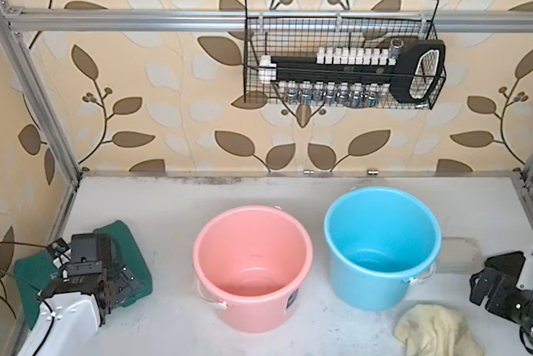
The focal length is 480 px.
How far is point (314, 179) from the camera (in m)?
1.224
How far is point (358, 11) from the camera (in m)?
0.924
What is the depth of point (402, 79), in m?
0.861
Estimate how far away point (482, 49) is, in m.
0.989
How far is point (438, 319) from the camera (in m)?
0.877
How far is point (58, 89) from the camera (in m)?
1.076
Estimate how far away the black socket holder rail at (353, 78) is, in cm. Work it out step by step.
Physical size ~ 11.5 cm
Opposite edges: (351, 47), (355, 108)
Size in pixels = sqrt((355 - 351)**2 + (108 - 47)**2) = 61 px
Distance from the camera = focal length * physical size / size in pixels = 480 * 11.5 / 61 = 90.5 cm
